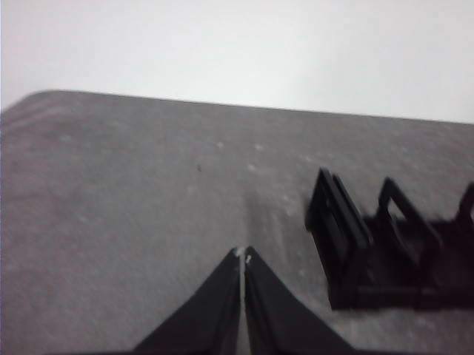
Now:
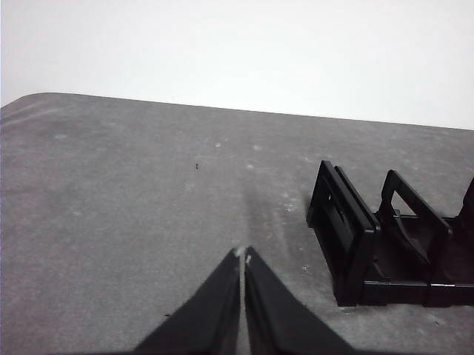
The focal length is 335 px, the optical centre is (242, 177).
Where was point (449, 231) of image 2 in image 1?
[440, 243]
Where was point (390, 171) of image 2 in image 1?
[386, 178]
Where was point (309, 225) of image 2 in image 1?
[307, 229]
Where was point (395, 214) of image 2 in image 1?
[391, 220]
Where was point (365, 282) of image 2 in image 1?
[359, 287]
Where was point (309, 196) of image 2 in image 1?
[309, 199]
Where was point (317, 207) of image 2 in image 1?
[315, 212]
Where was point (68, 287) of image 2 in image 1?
[76, 294]
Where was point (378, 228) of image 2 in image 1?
[370, 239]
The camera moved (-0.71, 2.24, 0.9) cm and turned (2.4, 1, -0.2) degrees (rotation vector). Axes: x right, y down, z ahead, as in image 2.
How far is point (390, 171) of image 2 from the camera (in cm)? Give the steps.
Match in image 1: (386, 178)
Lens distortion: small
Corrected for the turn = (386, 178) rotated by (-2.4, -1, 0.2) degrees = (379, 192)
Shift in y = 192 - 171 = 21 px
Pixels from centre = 192 - 177 = 15 px
Depth = (focal length * move down - pixels from centre * move ahead) / shift = (335 * 2.24 - 15 * 0.9) / 21 = (750.4 - 13.5) / 21 = 736.9 / 21 = 35.1 cm
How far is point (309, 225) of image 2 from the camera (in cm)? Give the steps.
Match in image 1: (307, 229)
Lens distortion: small
Corrected for the turn = (307, 229) rotated by (-2.4, -1, 0.2) degrees = (301, 243)
Shift in y = 243 - 225 = 18 px
Pixels from centre = 243 - 177 = 66 px
Depth = (focal length * move down - pixels from centre * move ahead) / shift = (335 * 2.24 - 66 * 0.9) / 18 = (750.4 - 59.4) / 18 = 691 / 18 = 38.4 cm
